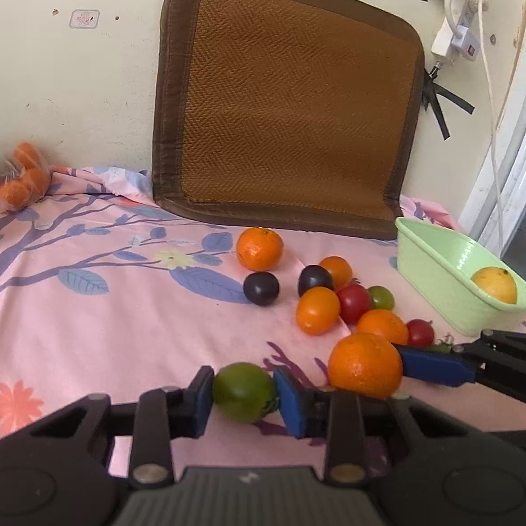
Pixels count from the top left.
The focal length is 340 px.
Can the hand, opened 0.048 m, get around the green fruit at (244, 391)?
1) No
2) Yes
2
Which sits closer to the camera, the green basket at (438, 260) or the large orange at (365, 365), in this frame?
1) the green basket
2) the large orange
2
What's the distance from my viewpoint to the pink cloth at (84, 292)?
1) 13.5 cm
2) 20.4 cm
2
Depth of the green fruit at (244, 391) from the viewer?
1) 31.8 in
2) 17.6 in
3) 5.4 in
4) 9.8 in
3
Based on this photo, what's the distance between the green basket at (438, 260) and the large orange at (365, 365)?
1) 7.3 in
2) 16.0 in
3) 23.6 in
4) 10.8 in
1
